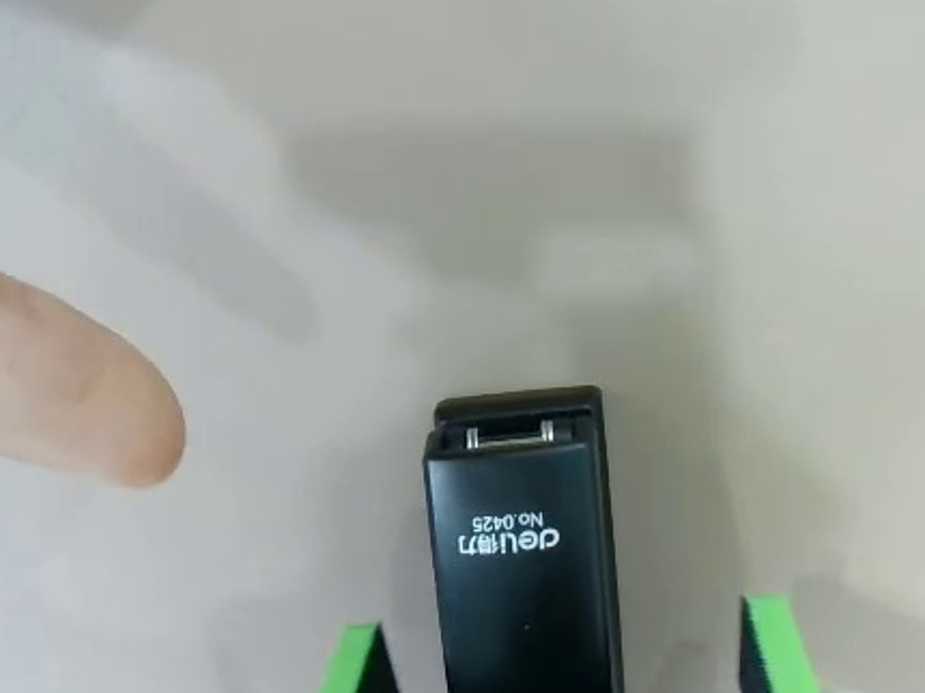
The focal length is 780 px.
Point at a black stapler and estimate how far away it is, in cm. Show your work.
Location: (521, 521)
Opposite edges: (443, 661), (621, 646)
Span in the image = sqrt((621 - 443)**2 + (661 - 646)**2) = 179 px
Real span ~ 3.0 cm
Distance = focal length * real span / span in the image = 780 * 3.0 / 179 = 13.1 cm
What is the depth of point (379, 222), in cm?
14.8
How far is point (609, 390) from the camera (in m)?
0.15
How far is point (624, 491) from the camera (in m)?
0.16
